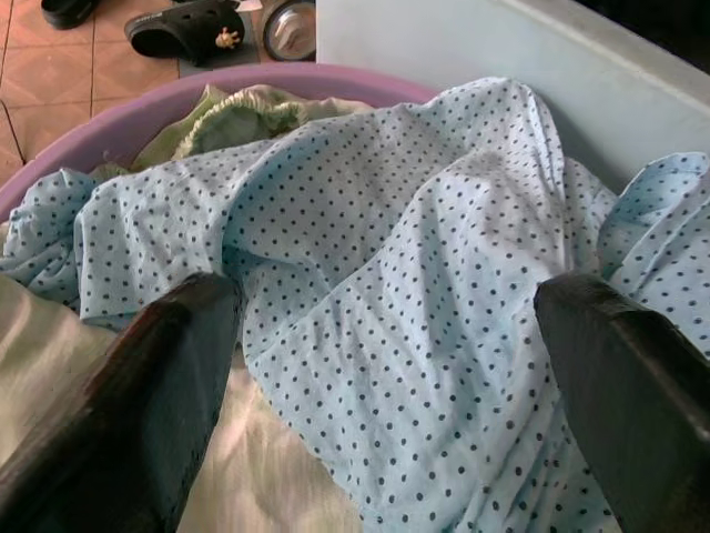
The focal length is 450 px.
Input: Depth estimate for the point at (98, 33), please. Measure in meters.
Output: 1.025 metres
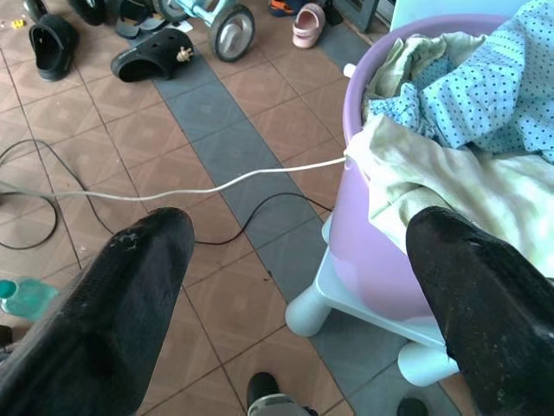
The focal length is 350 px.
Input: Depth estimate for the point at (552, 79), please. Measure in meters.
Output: 0.299 metres
